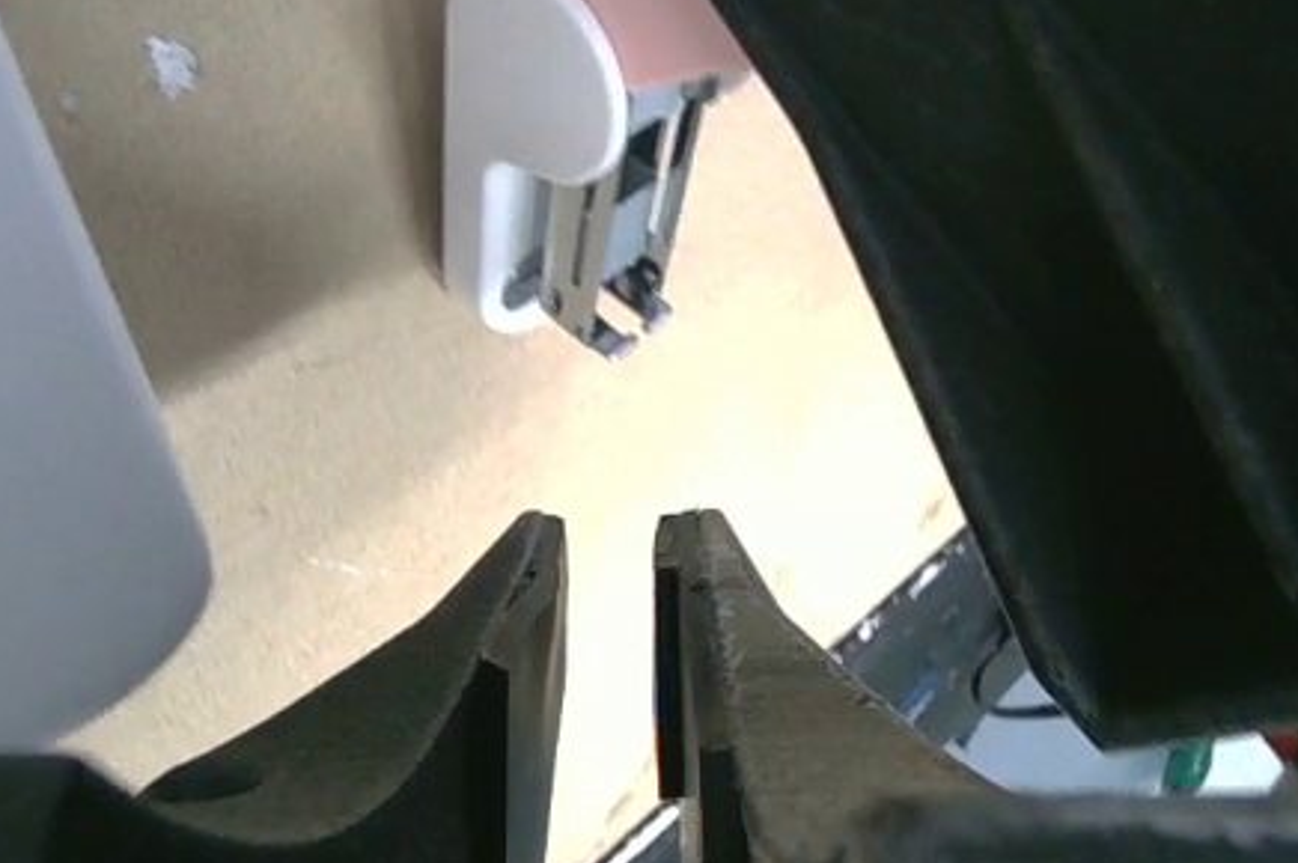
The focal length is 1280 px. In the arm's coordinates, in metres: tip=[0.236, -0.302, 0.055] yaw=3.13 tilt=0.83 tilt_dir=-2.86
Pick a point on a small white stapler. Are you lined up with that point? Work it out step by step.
Small white stapler: at (593, 49)
Where the gripper would land, going straight down: (382, 360)
Gap right in the image ~ 0.009 m
Gap up in the image ~ 0.053 m
Image right, in the arm's axes = (cos(yaw), sin(yaw)) = (cos(3.13), sin(3.13)) = (-1.000, 0.012)
Image up, in the arm's axes = (-sin(yaw), cos(yaw)) = (-0.012, -1.000)
Move = gap right * image right + gap up * image up = 0.009 * (-1.000, 0.012) + 0.053 * (-0.012, -1.000) = (-0.010, -0.053) m
New position = tip + move = (0.236, -0.302) + (-0.010, -0.053) = (0.226, -0.355) m
Distance to move = sqrt((-0.010)**2 + (-0.053)**2) = 0.054 m
Lined up (within 0.02 m)? 0.054 >= 0.02, so no
